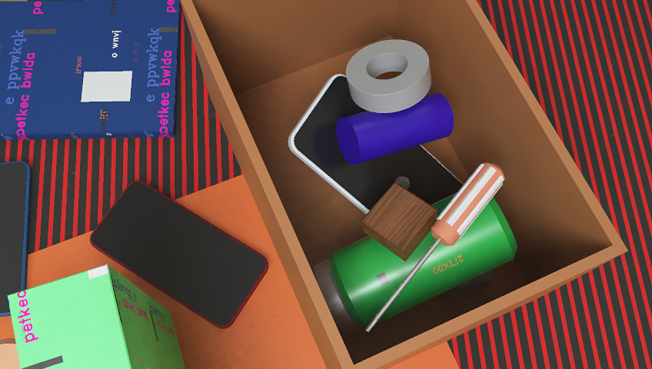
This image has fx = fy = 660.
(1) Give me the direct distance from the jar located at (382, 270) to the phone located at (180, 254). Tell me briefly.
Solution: I get 19.7 centimeters.
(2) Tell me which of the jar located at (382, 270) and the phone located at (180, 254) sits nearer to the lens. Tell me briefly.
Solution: Pretty sure it's the jar.
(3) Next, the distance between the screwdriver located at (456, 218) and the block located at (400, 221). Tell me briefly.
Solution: 3.9 centimeters or so.
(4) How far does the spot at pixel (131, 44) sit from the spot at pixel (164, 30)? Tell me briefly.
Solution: Approximately 3.5 centimeters.
